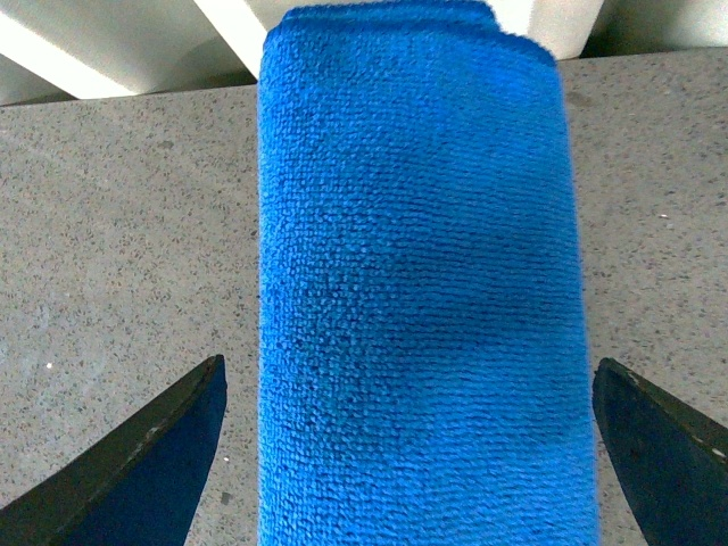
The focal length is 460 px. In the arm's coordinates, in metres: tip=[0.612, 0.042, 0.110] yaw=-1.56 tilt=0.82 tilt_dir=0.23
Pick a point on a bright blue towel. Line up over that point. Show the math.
Bright blue towel: at (425, 420)
Spot straight below the gripper: (409, 378)
Gap right in the image ≈ 0.004 m
Gap up in the image ≈ -0.010 m
Image right, in the arm's axes = (cos(yaw), sin(yaw)) = (cos(-1.56), sin(-1.56)) = (0.011, -1.000)
Image up, in the arm's axes = (-sin(yaw), cos(yaw)) = (1.000, 0.011)
Move = gap right × image right + gap up × image up = 0.004 × (0.011, -1.000) + (-0.010) × (1.000, 0.011) = (-0.010, -0.004) m
Goal = tip + move = (0.612, 0.042) + (-0.010, -0.004) = (0.602, 0.038) m
Length of the move = √((-0.010)² + (-0.004)²) = 0.011 m
Lined up before moving (within 0.02 m)? 0.011 < 0.02, so yes
